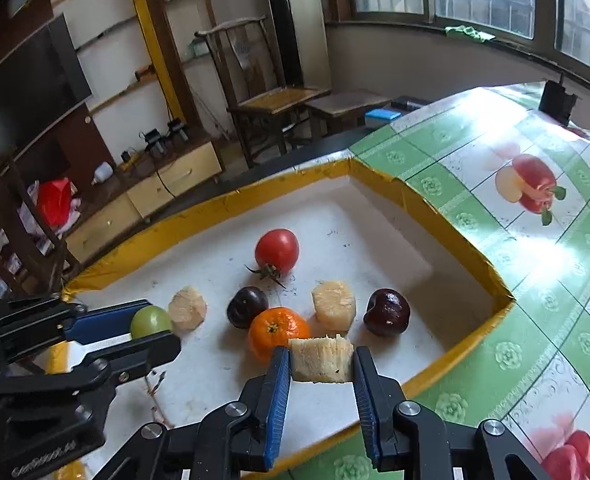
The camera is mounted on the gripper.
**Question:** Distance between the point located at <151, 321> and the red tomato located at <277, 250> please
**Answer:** Roughly 94 millimetres in a straight line.

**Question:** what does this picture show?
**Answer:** a robot-style gripper holding a pale beige chunk over a yellow-edged tray of small produce in a room with wooden furniture.

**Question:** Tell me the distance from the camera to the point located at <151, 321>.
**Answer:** Maybe 133 millimetres.

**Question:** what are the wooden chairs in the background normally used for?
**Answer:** sitting on

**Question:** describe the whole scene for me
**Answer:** a black gripper with blue inner edges reaches over a white tray with yellow edges that holds small fruits and vegetables and some pale beige chunks. the tray sits on a table with a green and white checked cover printed with fruit. behind it there are wooden chairs, a low cabinet with drawers, a dark screen and a window.

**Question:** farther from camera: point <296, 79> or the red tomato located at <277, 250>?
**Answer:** Point <296, 79>, it's more distant.

